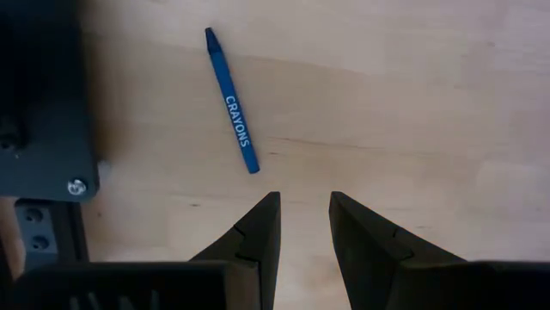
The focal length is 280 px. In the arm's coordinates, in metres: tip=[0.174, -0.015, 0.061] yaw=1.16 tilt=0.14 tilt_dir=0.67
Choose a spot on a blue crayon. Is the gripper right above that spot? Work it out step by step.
Blue crayon: at (232, 102)
Going straight down, the gripper lands at: (279, 140)
Gap right in the image ~ -0.028 m
Gap up in the image ~ 0.027 m
Image right, in the arm's axes = (cos(yaw), sin(yaw)) = (cos(1.16), sin(1.16)) = (0.399, 0.917)
Image up, in the arm's axes = (-sin(yaw), cos(yaw)) = (-0.917, 0.399)
Move = gap right * image right + gap up * image up = -0.028 * (0.399, 0.917) + 0.027 * (-0.917, 0.399) = (-0.036, -0.015) m
Target = tip + move = (0.174, -0.015) + (-0.036, -0.015) = (0.138, -0.030) m
Distance to move = sqrt((-0.036)**2 + (-0.015)**2) = 0.039 m
Lined up (within 0.02 m)? 0.039 >= 0.02, so no
